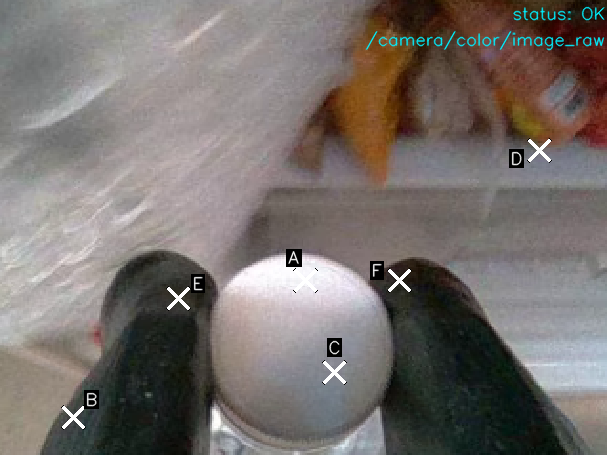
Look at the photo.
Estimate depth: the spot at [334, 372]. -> 8.3 centimetres
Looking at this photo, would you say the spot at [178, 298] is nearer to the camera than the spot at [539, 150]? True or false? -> true
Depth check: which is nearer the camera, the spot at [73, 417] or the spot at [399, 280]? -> the spot at [73, 417]
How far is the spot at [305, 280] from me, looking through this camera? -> 9.1 centimetres
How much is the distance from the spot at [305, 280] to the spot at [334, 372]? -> 1.5 centimetres
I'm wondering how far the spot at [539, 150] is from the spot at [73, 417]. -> 44.5 centimetres
